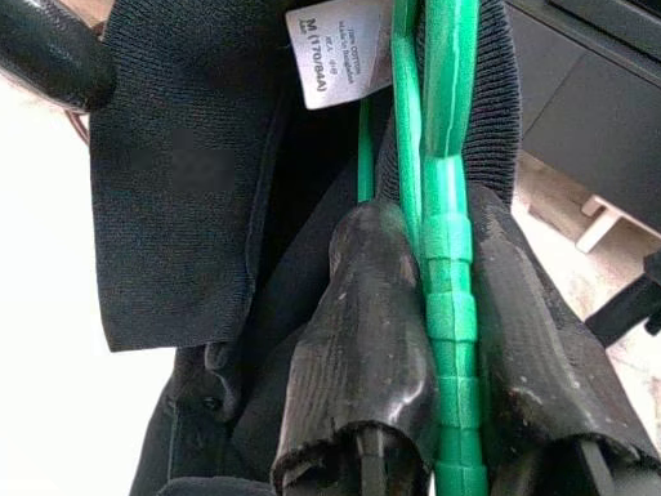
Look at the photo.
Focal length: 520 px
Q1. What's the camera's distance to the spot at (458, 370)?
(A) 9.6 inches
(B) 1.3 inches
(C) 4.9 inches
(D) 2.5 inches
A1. D

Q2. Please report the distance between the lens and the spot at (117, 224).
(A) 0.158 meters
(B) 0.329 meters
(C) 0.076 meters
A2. A

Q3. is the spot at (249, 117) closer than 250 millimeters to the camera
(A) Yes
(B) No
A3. A

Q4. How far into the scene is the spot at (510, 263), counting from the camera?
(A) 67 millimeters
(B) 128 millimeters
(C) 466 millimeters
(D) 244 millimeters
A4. A

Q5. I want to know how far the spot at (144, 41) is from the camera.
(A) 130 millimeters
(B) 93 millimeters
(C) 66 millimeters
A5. A

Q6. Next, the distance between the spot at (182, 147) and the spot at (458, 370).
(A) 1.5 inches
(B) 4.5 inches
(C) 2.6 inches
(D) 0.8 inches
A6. B

